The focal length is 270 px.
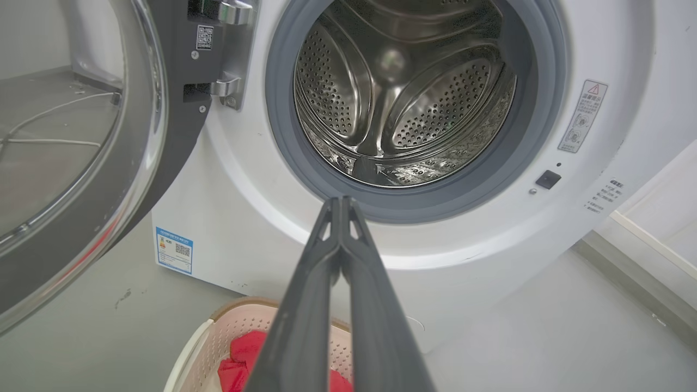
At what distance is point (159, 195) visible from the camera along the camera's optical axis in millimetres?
300

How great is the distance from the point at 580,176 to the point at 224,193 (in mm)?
487

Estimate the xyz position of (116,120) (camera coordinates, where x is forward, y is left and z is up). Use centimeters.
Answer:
(19.1, 16.7, 5.0)

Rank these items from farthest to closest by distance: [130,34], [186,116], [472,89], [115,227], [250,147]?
[472,89]
[250,147]
[186,116]
[115,227]
[130,34]

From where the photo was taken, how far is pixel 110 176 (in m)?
0.197

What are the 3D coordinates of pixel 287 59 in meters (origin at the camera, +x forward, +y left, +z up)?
(0.309, 0.067, 0.150)

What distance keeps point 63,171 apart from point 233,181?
19.3 centimetres

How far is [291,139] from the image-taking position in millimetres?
365

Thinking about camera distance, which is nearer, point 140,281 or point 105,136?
point 105,136

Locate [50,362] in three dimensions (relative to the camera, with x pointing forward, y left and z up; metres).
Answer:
(0.379, 0.448, -0.263)

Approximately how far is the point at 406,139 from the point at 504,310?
61.3cm

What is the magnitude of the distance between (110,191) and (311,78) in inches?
23.68

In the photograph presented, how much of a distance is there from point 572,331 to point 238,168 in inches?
44.58

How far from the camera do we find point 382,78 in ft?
2.210

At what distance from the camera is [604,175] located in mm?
317

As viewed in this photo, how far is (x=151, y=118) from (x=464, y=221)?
39.7 centimetres

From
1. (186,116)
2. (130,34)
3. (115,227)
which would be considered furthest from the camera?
(186,116)

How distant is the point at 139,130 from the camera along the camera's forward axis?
173 millimetres

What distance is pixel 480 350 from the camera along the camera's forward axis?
0.689 meters

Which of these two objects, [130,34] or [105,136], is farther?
[105,136]

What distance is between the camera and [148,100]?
16.0 centimetres

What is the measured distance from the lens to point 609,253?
4.613 ft

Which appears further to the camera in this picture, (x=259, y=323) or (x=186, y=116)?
(x=259, y=323)
